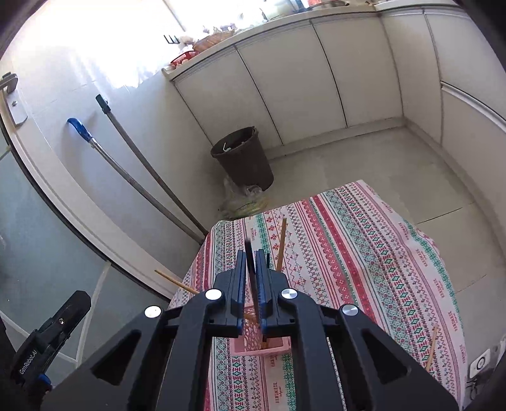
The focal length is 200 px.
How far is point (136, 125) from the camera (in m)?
0.605
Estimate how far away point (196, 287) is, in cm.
43.3
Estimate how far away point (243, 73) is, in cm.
79.5
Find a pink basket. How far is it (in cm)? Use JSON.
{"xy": [248, 344], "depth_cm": 23.2}
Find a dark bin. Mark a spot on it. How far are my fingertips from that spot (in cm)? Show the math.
Where the fingertips would meet: at (251, 262), depth ≈ 12.9 cm
Dark bin: at (246, 164), depth ≈ 88.3 cm
Forward = object depth − fingertip depth = 88.3 − 12.9 = 75.4 cm
Right of the fingertips ≈ -1.4 cm
Down from the fingertips ≈ -24.0 cm
Total distance = √(forward² + right² + down²) = √(75.4² + (-1.4)² + (-24.0)²) = 79.1 cm
